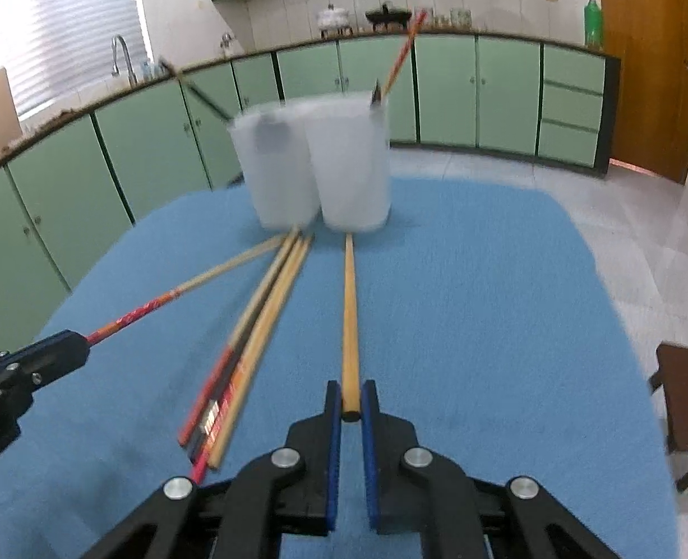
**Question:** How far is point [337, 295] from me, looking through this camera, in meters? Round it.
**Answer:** 0.27 meters

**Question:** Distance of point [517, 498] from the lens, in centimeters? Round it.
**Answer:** 6 centimeters

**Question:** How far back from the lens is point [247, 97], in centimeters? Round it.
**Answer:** 186 centimeters

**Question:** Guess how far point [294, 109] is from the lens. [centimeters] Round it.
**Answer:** 31 centimeters

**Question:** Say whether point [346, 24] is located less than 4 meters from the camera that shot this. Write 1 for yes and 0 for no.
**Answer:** 1

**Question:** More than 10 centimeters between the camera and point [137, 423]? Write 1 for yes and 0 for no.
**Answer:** 1

